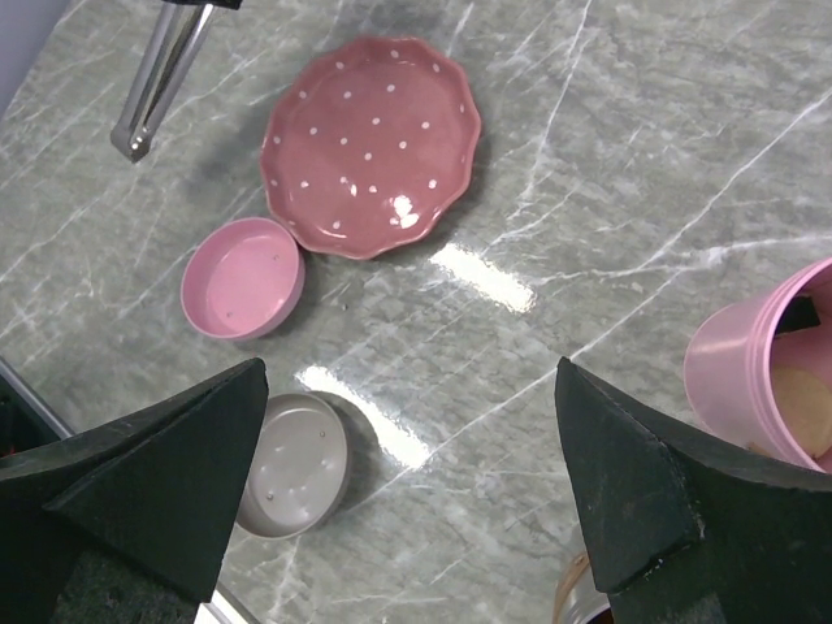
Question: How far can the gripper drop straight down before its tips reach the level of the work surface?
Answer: 0.249 m

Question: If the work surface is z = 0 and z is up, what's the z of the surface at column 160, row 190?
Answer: 0.000 m

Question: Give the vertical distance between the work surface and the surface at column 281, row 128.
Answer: 0.017 m

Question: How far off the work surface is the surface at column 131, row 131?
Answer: 0.084 m

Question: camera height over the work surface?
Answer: 0.392 m

